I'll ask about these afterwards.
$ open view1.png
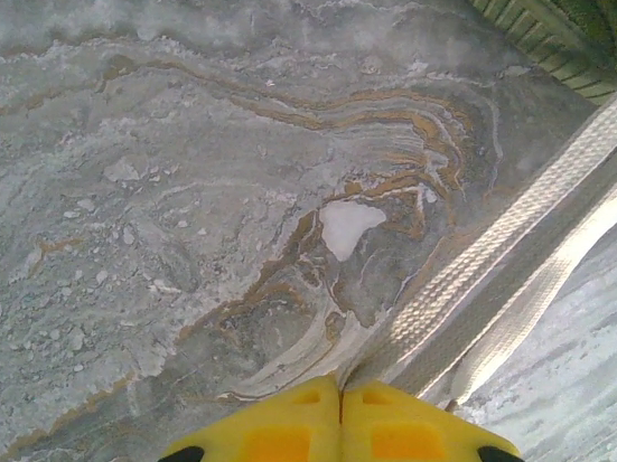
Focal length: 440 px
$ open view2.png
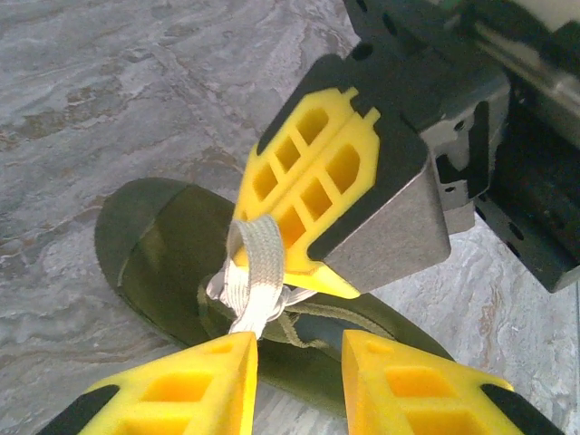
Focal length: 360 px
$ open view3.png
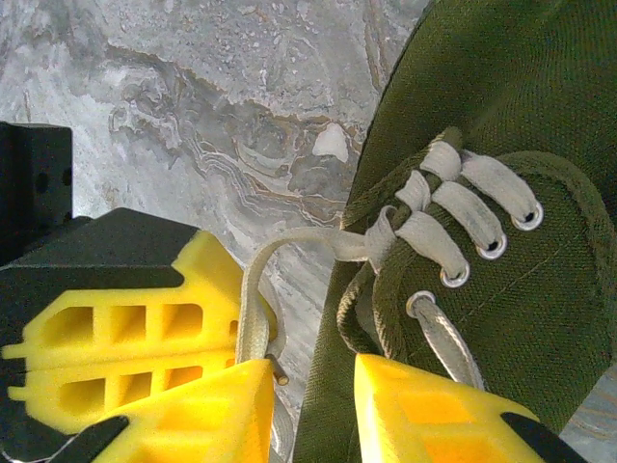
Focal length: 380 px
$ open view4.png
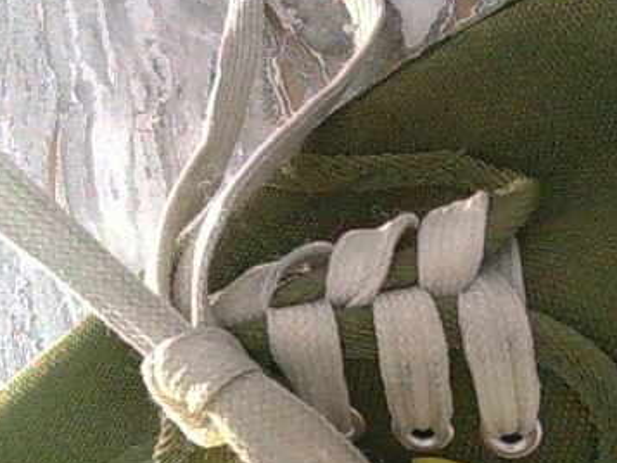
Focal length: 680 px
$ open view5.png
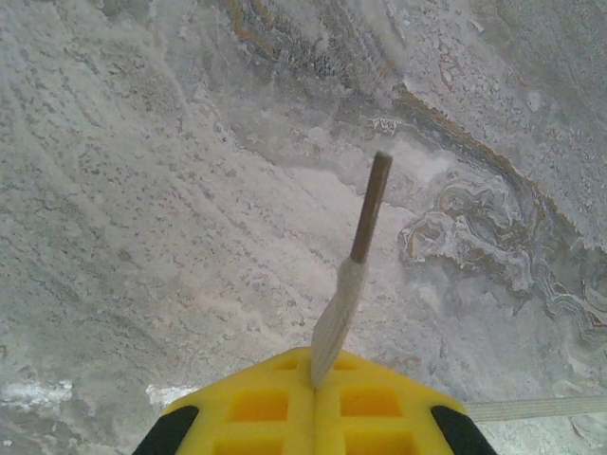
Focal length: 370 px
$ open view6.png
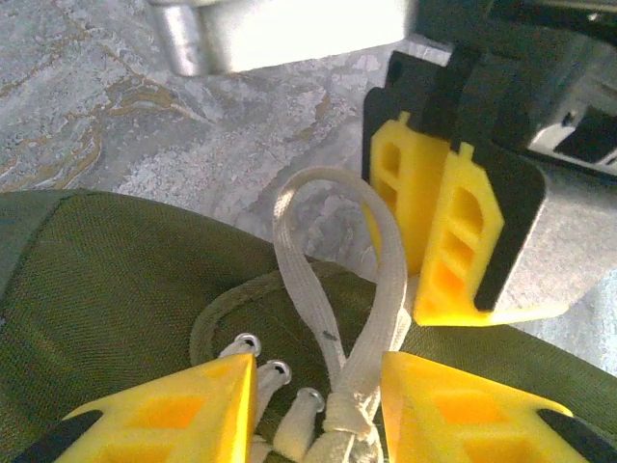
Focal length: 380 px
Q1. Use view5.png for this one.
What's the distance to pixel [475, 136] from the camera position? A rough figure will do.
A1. approximately 177 millimetres

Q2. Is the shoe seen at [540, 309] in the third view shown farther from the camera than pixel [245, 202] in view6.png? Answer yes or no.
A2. no

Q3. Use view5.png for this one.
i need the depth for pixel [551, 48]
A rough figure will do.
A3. approximately 192 millimetres

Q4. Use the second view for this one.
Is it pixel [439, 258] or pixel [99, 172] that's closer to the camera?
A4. pixel [439, 258]

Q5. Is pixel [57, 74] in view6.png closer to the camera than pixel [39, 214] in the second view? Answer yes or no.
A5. yes

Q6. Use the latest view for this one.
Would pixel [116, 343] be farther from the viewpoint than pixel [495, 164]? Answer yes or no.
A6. yes

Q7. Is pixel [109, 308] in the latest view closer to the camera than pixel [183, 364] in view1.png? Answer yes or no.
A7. yes

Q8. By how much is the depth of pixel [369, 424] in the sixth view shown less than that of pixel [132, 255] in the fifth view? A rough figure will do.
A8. 30 millimetres

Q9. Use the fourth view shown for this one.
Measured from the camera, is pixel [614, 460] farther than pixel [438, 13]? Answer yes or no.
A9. no

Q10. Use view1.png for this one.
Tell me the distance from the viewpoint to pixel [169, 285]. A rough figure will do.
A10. approximately 147 millimetres

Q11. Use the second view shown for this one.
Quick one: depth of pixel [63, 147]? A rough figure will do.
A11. approximately 289 millimetres

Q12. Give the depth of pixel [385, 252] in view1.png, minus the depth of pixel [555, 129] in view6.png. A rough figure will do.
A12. 79 millimetres

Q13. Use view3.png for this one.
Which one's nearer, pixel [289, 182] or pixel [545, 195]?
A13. pixel [545, 195]

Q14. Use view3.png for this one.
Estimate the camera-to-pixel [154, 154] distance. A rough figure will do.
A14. approximately 277 millimetres

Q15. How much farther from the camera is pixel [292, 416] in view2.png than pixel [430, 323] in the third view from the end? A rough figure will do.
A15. 146 millimetres

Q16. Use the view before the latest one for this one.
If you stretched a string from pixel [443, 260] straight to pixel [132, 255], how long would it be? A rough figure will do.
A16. approximately 136 millimetres

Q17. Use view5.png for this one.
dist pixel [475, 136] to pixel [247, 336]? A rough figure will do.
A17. approximately 139 millimetres

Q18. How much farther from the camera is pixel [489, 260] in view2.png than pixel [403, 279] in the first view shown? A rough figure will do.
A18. 184 millimetres

